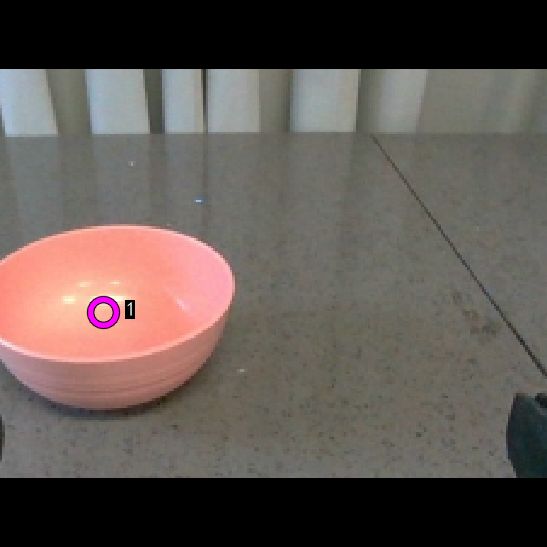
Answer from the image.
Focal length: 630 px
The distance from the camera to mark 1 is 15.6 inches.
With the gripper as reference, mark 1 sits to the left.
